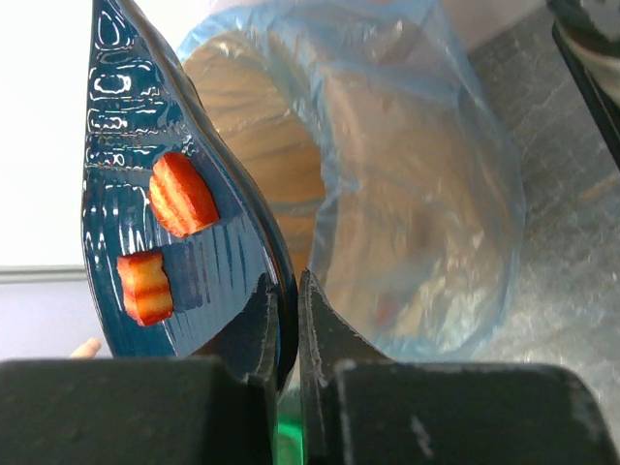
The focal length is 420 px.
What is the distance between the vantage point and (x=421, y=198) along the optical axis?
18.7 centimetres

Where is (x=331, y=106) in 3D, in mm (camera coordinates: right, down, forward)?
(9, -56, 185)

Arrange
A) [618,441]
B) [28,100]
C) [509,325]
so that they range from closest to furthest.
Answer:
1. [618,441]
2. [509,325]
3. [28,100]

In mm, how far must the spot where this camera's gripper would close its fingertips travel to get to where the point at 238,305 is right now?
37

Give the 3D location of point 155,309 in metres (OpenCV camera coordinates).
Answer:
(-0.076, 0.038, 0.204)

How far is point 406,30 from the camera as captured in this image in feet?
0.676

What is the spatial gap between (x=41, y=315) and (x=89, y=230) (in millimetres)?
752

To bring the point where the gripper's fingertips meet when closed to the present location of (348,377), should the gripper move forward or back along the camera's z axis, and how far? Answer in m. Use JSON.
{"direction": "back", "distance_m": 0.116}

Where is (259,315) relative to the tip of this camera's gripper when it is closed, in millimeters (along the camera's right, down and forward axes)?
(-5, 3, -47)

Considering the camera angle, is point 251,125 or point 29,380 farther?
point 251,125

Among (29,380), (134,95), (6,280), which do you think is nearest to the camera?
(29,380)

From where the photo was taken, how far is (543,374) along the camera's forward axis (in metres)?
0.034

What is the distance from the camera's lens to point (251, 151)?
0.385 meters

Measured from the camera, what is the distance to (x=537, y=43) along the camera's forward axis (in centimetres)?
36.5

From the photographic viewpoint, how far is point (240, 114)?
0.355m

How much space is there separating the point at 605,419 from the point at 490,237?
235 millimetres

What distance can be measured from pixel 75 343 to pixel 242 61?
78.0 cm

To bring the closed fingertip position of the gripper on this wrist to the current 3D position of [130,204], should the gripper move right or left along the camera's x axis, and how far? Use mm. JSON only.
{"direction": "left", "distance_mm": 78}

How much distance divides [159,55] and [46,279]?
84.4 centimetres

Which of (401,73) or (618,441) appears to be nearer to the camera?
(401,73)

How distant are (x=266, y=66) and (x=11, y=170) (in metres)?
0.443

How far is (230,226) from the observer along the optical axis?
16.6cm

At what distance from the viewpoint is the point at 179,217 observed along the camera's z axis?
0.565ft

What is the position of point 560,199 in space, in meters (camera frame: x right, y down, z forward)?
(0.205, -0.027, 0.349)

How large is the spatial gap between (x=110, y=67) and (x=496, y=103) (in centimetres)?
33.8

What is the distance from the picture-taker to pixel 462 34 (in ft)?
1.317

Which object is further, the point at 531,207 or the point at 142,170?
the point at 531,207
